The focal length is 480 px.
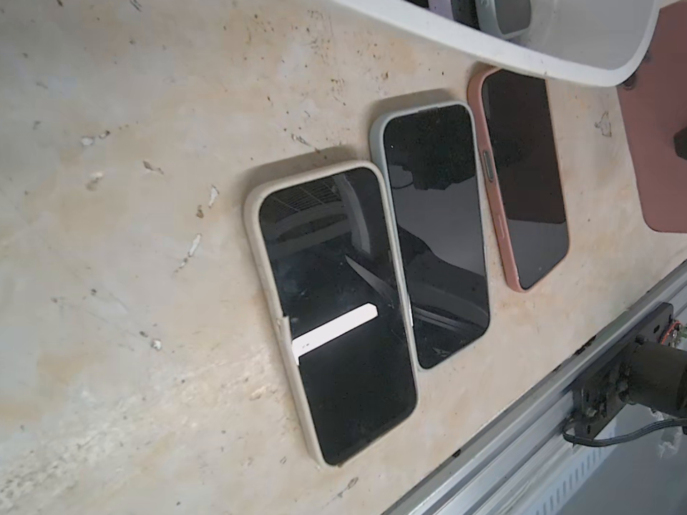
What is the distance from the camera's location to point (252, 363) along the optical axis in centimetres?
24.2

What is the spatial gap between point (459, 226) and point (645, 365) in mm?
280

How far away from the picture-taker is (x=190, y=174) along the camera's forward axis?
216mm

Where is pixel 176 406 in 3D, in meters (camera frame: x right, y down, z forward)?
(-0.071, 0.063, 0.225)

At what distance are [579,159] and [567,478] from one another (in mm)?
276

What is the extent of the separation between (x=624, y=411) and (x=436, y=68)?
0.391m

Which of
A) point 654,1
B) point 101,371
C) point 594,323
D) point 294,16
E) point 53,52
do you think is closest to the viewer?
point 53,52

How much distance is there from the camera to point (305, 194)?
0.233m

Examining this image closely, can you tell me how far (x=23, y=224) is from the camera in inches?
7.45

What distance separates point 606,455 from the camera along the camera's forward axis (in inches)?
18.06

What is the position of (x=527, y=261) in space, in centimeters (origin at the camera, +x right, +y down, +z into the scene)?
(13.8, 0.3, 33.9)

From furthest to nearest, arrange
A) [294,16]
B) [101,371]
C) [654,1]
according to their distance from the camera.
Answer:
[654,1] → [294,16] → [101,371]

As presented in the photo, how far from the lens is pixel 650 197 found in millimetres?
337

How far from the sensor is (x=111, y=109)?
0.199m

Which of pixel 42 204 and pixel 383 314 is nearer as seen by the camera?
pixel 42 204

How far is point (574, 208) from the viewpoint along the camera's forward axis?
1.241ft

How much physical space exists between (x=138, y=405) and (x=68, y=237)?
0.231ft

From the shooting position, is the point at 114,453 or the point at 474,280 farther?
the point at 474,280

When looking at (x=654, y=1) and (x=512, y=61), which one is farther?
(x=654, y=1)

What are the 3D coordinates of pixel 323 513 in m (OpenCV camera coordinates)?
(-0.009, 0.139, 0.277)

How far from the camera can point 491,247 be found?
1.084 feet

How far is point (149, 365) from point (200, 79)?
0.375 ft

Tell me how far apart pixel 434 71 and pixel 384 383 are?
172 mm
